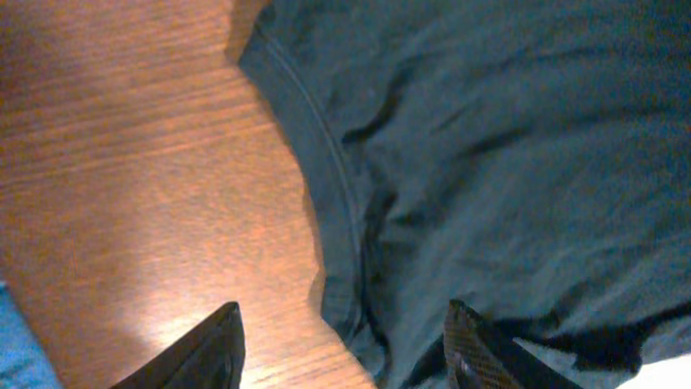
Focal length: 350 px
In the wrist view, the vertical jog that puts the tool tip in line with the T-shirt near (483, 117) is 2.5 centimetres up.
Depth aside, aligning with the fabric near (17, 339) needs a move of 16.9 centimetres left and 7.4 centimetres down.
I need to move sideways to line up with the T-shirt near (483, 117), and the move is 7.7 centimetres right.
